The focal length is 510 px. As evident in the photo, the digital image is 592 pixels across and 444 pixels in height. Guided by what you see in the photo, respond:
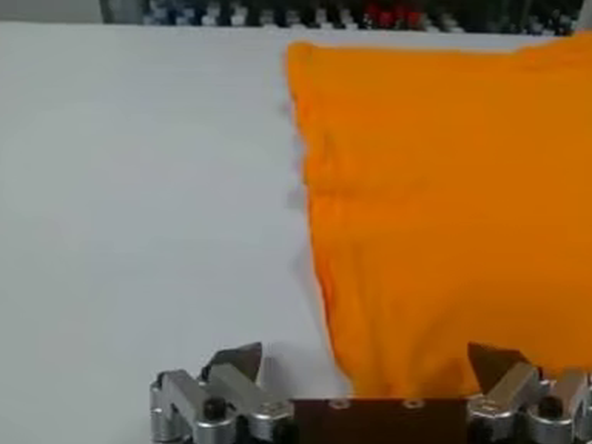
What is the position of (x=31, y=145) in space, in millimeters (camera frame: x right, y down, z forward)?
(-199, -57, 399)

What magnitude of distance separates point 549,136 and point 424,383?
0.285 meters

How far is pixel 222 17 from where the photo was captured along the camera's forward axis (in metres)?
1.340

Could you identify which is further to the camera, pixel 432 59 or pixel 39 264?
pixel 432 59

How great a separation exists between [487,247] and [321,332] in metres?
0.122

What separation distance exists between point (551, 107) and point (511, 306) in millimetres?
280

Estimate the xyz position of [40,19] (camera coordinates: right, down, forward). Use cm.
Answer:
(-86.1, -68.6, 179.6)

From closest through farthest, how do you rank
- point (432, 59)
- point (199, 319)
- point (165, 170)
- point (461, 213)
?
point (199, 319)
point (461, 213)
point (165, 170)
point (432, 59)

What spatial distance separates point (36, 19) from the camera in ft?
5.892

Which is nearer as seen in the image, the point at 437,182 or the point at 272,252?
the point at 272,252

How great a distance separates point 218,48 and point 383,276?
0.384 m

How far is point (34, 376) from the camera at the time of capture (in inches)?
9.40

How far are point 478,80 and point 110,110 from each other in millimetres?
353

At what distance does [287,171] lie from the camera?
37.6 cm

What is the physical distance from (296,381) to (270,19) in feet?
4.219

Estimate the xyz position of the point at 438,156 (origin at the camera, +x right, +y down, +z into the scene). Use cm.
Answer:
(11.1, -5.1, 38.9)

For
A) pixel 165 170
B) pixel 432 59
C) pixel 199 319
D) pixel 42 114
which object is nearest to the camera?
pixel 199 319

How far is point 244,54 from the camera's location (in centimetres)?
55.3

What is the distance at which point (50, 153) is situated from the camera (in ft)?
1.285

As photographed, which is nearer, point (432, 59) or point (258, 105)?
point (258, 105)

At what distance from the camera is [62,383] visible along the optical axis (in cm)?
23.6

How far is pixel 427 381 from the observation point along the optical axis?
23.2 cm

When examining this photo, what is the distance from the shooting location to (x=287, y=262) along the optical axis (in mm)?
299
